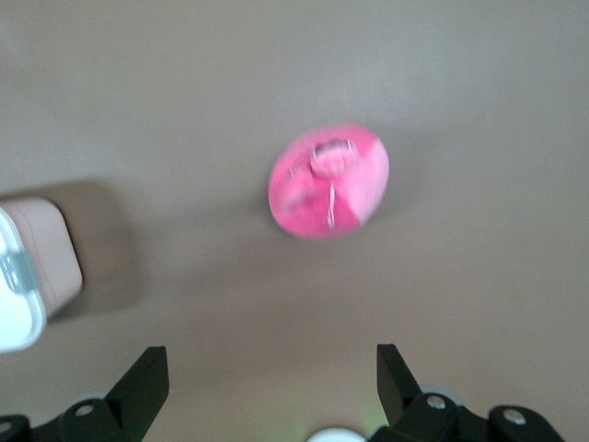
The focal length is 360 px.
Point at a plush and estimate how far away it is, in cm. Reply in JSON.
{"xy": [329, 177], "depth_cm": 43.7}
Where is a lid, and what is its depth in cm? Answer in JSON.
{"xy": [21, 303], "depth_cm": 52.5}
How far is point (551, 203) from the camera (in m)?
0.580
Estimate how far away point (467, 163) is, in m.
0.576
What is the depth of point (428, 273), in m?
0.624
